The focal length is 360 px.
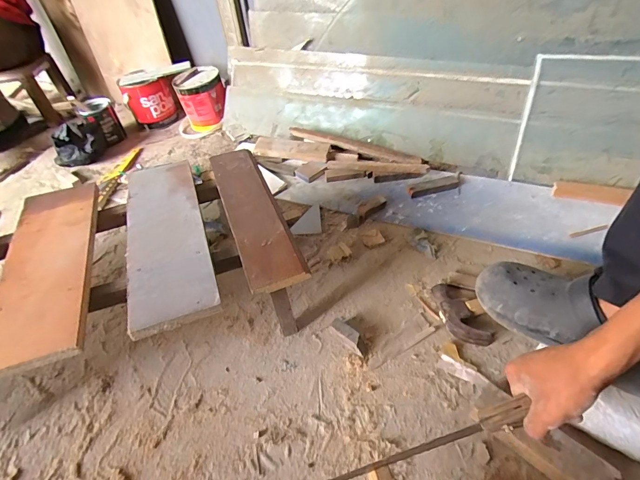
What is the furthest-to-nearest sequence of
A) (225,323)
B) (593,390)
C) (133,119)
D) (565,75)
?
(133,119)
(565,75)
(225,323)
(593,390)

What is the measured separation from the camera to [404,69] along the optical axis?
0.967 m

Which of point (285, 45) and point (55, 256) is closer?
point (55, 256)

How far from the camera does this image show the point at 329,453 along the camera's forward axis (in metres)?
0.527

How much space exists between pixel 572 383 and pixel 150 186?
64.3 cm

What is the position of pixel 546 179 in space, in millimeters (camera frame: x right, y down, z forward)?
(542, -145, 864)

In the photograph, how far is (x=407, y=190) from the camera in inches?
35.34

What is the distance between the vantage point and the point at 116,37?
126.2cm

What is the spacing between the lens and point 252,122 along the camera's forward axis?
1.134 meters

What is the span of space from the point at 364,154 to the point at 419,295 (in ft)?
1.500

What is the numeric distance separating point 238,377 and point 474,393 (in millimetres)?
384

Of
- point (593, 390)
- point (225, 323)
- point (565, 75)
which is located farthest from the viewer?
point (565, 75)

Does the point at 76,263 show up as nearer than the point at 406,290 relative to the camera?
Yes

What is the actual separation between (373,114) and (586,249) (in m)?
0.605

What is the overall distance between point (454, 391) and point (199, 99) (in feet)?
3.373

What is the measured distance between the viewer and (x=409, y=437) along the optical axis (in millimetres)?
533

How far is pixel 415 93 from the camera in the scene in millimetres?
973

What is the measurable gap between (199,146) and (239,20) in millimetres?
398

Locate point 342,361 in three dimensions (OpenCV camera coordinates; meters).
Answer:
(0.039, 0.207, 0.618)

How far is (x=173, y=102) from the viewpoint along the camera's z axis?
124.2 cm

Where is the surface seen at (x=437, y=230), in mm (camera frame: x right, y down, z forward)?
(263, -22, 808)

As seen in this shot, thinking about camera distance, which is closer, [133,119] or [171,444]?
[171,444]

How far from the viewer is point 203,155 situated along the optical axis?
110.7 centimetres
